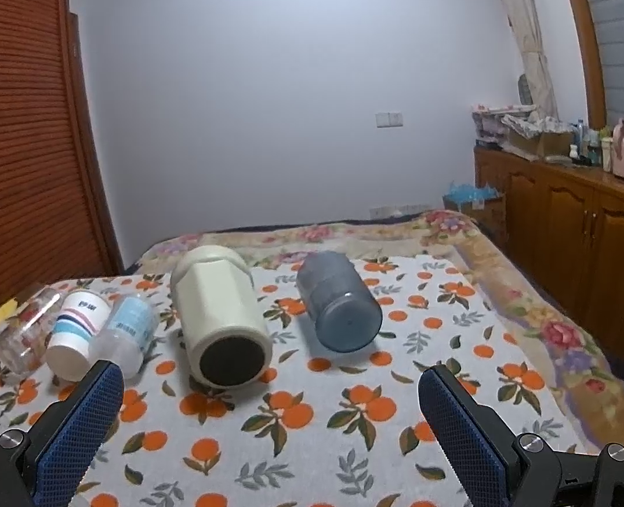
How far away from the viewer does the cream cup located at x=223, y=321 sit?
26.6 centimetres

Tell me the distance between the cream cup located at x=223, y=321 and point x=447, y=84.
232.9 centimetres

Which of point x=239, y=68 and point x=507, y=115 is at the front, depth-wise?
point x=507, y=115

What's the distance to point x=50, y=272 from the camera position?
96.4 centimetres

